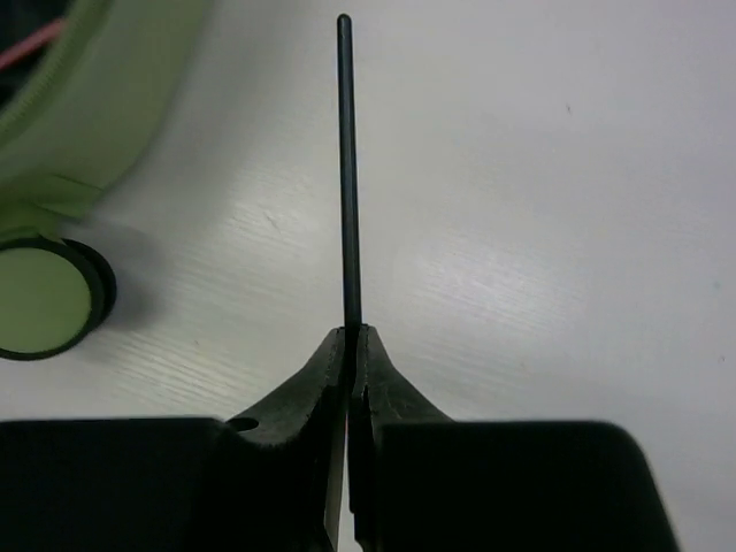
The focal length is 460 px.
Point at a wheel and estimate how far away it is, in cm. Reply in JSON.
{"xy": [54, 299], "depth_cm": 20.0}
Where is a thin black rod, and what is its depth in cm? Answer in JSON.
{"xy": [346, 86], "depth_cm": 25.9}
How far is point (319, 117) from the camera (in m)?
0.26
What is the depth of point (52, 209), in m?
0.20
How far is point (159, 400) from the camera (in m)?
0.25
